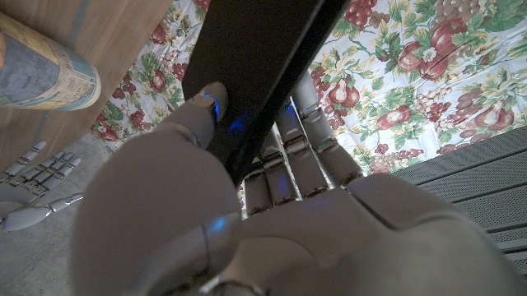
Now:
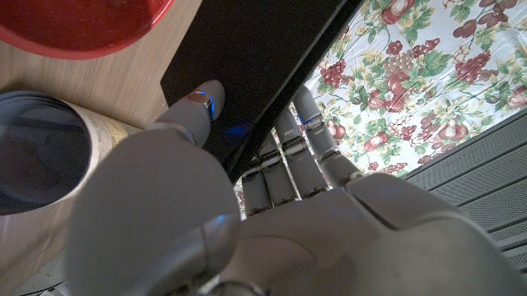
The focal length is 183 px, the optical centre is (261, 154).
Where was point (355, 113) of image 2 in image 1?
[377, 74]
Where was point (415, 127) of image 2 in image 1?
[449, 105]
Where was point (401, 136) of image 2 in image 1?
[428, 114]
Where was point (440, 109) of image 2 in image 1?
[491, 85]
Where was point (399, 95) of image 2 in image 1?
[444, 56]
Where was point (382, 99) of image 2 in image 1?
[418, 58]
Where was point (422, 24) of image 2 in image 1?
out of view
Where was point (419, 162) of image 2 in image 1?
[438, 151]
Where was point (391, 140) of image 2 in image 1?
[413, 118]
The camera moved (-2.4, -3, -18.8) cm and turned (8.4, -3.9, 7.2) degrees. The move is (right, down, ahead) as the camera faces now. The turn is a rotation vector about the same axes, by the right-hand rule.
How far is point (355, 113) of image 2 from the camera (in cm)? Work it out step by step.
In image 1: (377, 74)
Lens distortion: small, but non-square pixels can throw off triangulation
Estimated depth ≈ 72.2 cm
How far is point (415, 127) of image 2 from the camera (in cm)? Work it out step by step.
In image 1: (449, 105)
Lens distortion: small
With the camera's turn undone = (449, 105) rotated by (-8.4, 3.9, -7.2) degrees = (462, 106)
Disparity in x = 462 - 415 = 47 px
Pixels from centre = 462 - 261 = 201 px
Depth = (focal length · move right - pixels from centre · move ahead) / disparity = (183 · (-2.4) - 201 · (-18.8)) / 47 = (-439.2 - (-3778.8)) / 47 = 3339.6 / 47 = 71.1 cm
